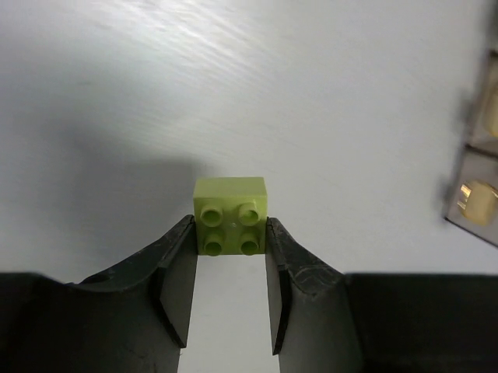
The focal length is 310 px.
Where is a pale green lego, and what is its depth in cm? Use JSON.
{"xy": [230, 210], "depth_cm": 13.0}
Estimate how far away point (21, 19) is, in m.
0.13
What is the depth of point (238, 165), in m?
0.20
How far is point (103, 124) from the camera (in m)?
0.16
